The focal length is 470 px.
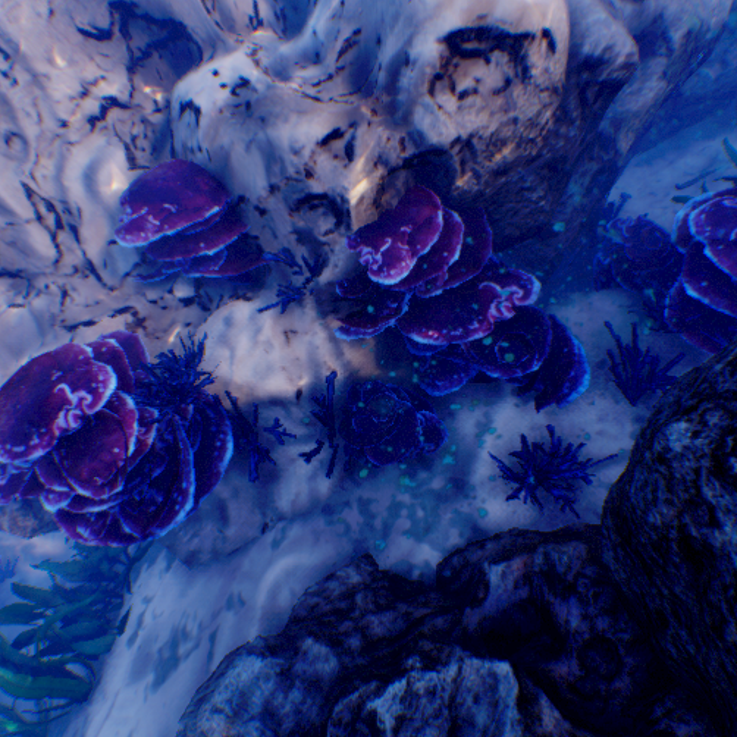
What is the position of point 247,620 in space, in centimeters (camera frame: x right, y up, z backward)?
(-84, -175, -321)

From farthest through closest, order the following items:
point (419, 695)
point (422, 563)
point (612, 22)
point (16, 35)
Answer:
point (16, 35)
point (612, 22)
point (422, 563)
point (419, 695)

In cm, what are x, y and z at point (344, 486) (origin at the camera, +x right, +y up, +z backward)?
(-19, -94, -367)

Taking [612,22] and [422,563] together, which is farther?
[612,22]

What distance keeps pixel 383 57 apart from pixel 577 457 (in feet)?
10.4

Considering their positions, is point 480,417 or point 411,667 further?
point 480,417

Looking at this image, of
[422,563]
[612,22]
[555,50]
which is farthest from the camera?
[612,22]

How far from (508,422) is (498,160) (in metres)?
1.97

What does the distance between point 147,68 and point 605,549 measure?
5426 mm

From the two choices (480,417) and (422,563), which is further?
(480,417)

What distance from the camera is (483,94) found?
322 cm

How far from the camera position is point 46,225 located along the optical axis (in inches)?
170

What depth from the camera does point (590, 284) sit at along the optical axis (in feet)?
16.0

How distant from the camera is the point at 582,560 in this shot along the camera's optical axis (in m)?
2.31

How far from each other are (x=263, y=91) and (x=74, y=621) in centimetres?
554

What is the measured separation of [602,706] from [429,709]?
0.77 m

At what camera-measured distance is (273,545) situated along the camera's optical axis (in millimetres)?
3564

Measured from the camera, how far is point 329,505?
3622mm

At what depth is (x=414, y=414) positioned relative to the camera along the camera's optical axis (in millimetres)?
3629

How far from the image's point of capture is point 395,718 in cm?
205

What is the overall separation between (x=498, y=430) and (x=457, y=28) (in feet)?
9.01

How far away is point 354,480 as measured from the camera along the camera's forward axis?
3.66 m

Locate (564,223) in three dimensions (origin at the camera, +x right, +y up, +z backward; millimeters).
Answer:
(1908, 1394, -4579)
